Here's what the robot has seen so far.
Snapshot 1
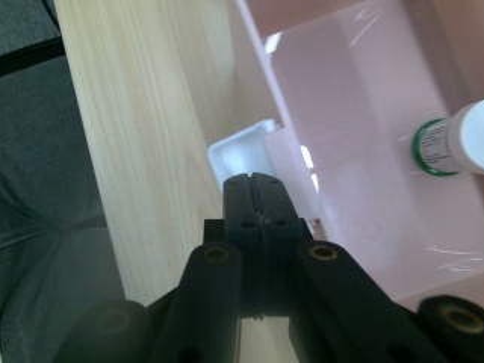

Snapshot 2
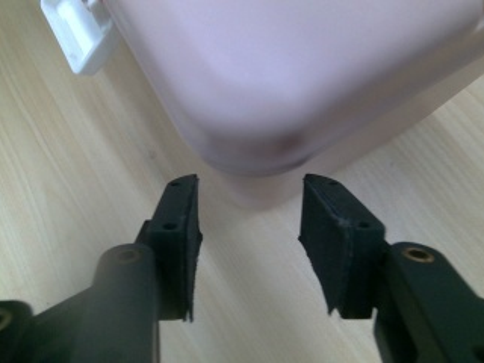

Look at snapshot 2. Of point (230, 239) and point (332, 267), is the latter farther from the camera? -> no
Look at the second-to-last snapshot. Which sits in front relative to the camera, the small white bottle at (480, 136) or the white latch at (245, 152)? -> Looks like the white latch.
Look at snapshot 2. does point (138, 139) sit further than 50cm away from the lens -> no
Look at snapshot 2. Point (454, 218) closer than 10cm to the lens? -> no
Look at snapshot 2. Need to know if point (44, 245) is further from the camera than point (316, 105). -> yes
